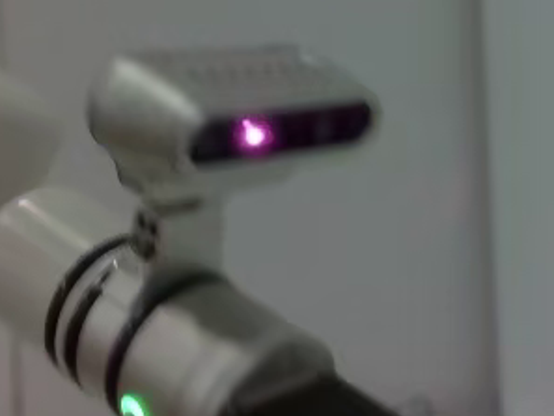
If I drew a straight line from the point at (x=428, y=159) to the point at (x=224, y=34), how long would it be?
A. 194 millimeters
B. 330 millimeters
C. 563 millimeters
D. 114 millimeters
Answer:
A
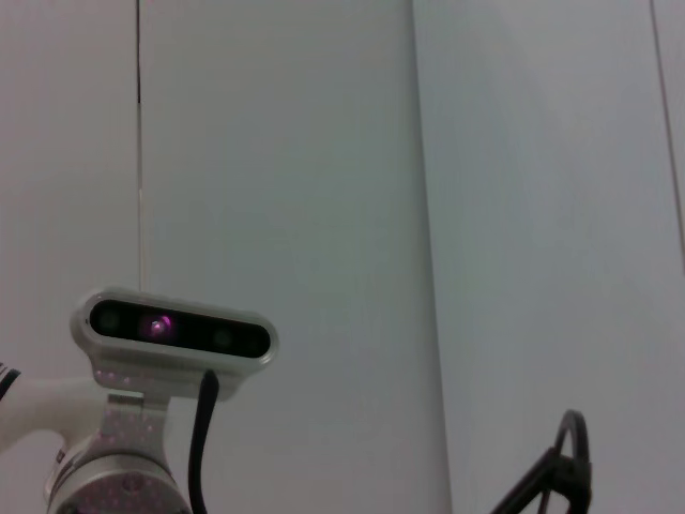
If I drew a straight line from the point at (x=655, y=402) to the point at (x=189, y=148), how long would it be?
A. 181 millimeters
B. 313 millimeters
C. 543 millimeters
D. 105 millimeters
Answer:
C
